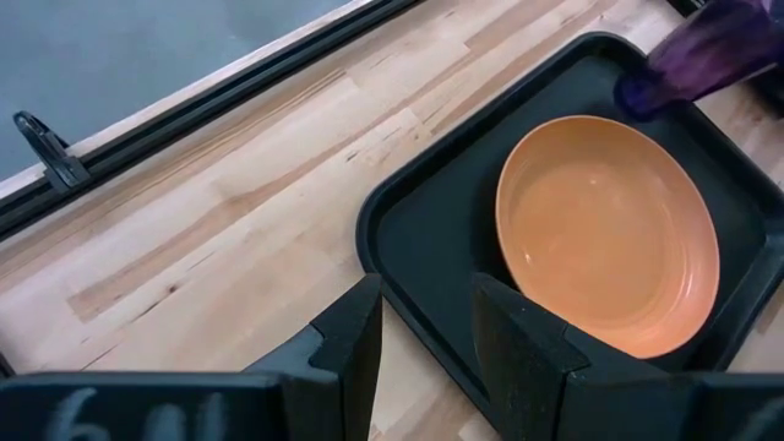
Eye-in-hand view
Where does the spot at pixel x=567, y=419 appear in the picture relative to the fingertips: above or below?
below
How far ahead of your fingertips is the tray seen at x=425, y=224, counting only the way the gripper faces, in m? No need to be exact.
approximately 0.27 m
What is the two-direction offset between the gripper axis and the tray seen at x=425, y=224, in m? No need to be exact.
right: 0.02 m / down: 0.08 m
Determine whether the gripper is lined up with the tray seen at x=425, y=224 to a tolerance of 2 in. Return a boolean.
false
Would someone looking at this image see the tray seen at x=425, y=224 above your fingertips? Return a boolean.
true
